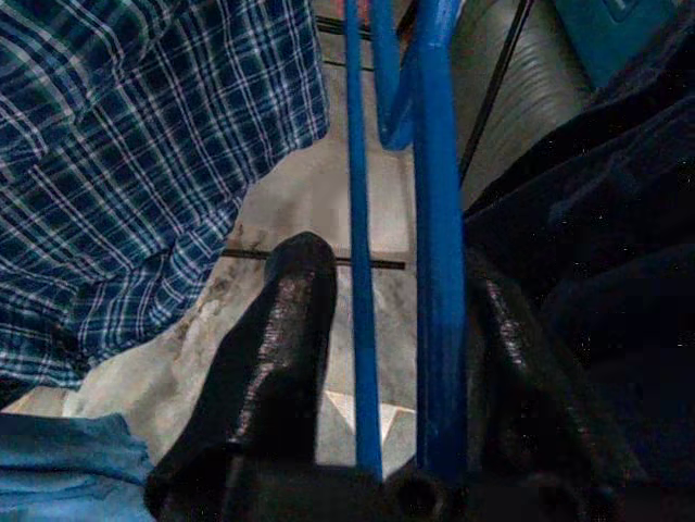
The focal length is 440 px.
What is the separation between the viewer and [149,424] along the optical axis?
0.74m

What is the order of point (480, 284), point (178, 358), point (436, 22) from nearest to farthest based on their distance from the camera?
point (480, 284) → point (436, 22) → point (178, 358)

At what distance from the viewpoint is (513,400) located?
0.06 m

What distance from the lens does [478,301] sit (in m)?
0.08

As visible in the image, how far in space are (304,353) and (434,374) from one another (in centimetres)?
2.5

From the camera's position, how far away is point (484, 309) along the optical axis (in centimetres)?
7.4

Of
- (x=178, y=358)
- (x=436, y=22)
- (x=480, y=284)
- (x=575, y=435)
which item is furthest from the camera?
(x=178, y=358)

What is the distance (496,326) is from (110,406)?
83.6 centimetres

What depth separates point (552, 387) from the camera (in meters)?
0.06

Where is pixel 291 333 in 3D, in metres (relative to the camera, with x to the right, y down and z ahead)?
(-0.008, 0.012, 0.065)

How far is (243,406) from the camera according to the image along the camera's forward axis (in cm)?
5.7

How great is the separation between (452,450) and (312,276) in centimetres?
3.7

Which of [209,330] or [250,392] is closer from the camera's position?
[250,392]

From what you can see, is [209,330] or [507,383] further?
[209,330]

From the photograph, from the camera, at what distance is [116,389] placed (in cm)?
75.8

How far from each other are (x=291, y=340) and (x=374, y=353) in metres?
0.06

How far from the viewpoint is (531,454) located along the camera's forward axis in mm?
61

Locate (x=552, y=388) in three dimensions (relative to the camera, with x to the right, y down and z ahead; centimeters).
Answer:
(2.8, 1.9, 6.1)

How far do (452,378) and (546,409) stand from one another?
0.02 meters

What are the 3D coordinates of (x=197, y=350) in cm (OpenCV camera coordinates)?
(-27.9, 17.9, 81.4)

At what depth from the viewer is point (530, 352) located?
0.07 metres

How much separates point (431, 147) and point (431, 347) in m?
0.04

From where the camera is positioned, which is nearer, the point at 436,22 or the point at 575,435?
the point at 575,435
